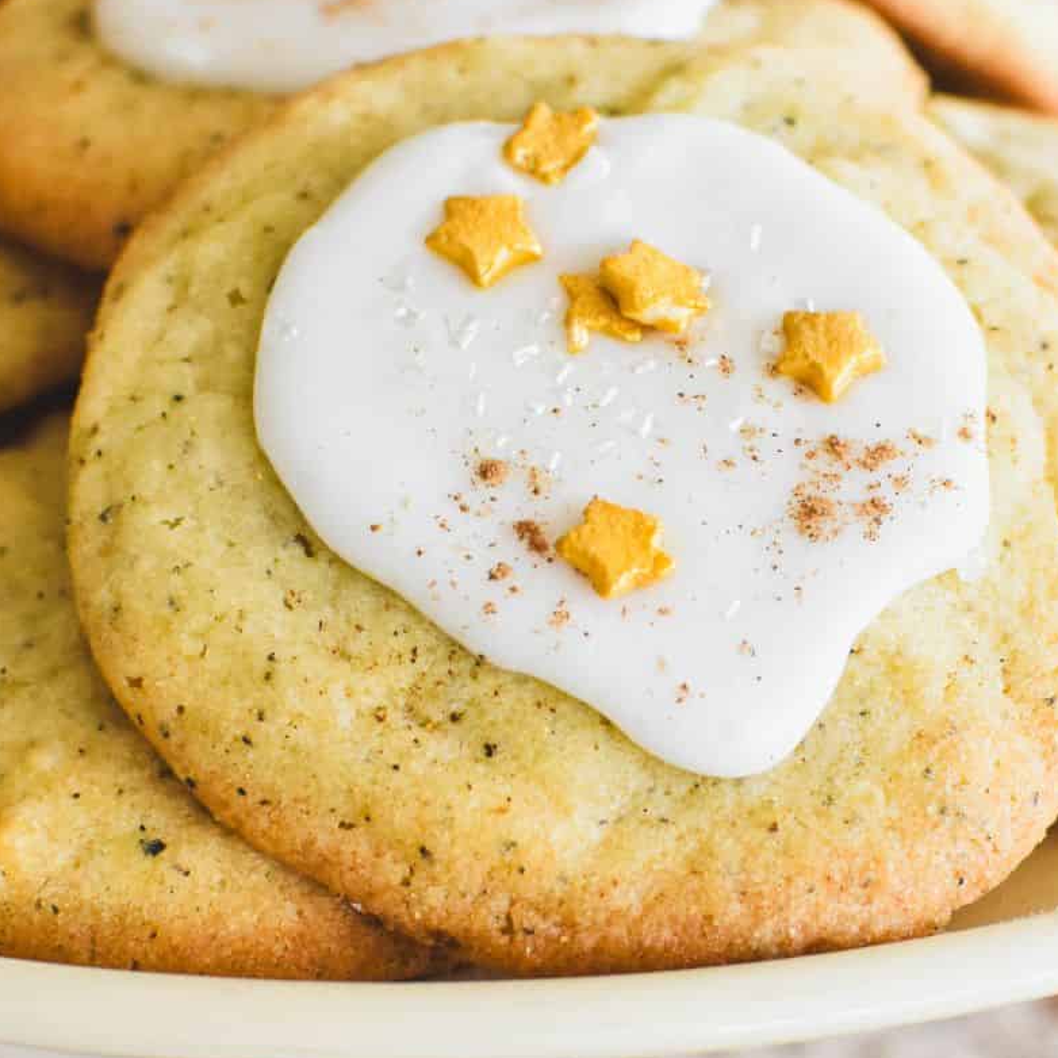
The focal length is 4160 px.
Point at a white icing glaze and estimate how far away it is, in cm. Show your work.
Position in the image: (629, 424)
Opposite edges: (271, 307), (980, 541)
Size in the image = √((980 - 271)² + (541 - 307)²) = 747 px
Physical size ≈ 5.2 cm
Distance from the camera = focal length × physical size / size in the image = 4160 × 5.2 / 747 = 29.0 cm
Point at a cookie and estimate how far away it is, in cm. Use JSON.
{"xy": [524, 750], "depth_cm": 28.2}
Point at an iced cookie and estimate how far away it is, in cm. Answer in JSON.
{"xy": [612, 509], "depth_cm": 28.2}
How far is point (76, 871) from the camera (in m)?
0.284
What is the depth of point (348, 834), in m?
0.280
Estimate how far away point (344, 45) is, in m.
0.319
